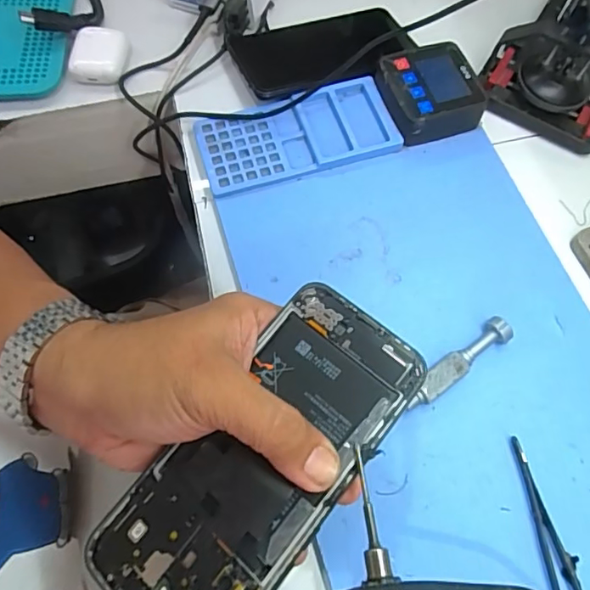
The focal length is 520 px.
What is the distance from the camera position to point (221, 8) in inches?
16.76

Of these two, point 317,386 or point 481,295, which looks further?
point 481,295

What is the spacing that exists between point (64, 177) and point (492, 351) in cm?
41.2

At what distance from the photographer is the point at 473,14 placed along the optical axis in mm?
532

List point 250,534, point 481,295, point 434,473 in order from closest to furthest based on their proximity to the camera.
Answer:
point 250,534 < point 434,473 < point 481,295

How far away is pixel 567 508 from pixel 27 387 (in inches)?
11.80

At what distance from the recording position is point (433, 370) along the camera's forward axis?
12.90 inches

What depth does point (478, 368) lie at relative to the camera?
338mm

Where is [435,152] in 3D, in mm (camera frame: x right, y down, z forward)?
(111, -114, 396)

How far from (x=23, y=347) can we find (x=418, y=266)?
0.800 feet

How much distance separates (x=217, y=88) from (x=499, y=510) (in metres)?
0.374

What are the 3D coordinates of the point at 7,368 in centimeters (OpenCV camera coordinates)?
(-13.6, 3.2, 25.7)

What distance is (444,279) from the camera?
0.359 meters

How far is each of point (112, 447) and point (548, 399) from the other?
0.848ft

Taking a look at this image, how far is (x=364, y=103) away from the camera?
40.9 cm

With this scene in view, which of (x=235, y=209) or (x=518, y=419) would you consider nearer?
(x=518, y=419)

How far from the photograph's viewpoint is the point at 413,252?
367 millimetres

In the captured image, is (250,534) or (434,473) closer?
(250,534)

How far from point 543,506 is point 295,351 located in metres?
0.178

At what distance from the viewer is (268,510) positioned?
23.3 cm

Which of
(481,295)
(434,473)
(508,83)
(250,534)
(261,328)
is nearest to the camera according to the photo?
(250,534)

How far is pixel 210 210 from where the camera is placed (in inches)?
15.10

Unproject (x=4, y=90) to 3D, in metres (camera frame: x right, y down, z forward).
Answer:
(-0.232, -0.166, 0.409)
